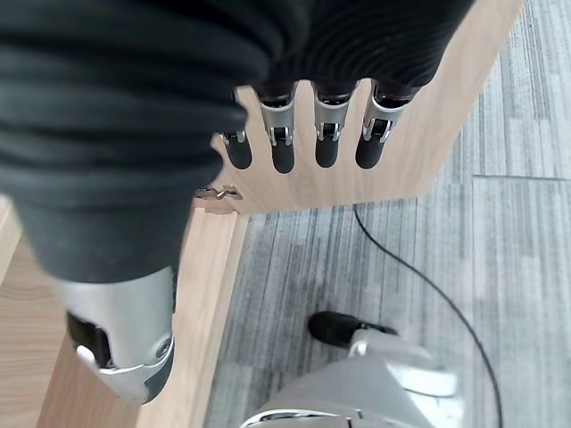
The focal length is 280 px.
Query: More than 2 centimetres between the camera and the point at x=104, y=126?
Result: yes
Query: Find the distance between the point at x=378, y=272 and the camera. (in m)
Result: 0.572 metres
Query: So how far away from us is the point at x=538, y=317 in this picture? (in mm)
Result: 491 millimetres
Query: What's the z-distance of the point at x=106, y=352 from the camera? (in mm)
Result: 71 millimetres
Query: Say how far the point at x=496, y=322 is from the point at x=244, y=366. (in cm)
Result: 47.5 centimetres
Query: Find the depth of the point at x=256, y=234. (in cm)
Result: 64.3 centimetres
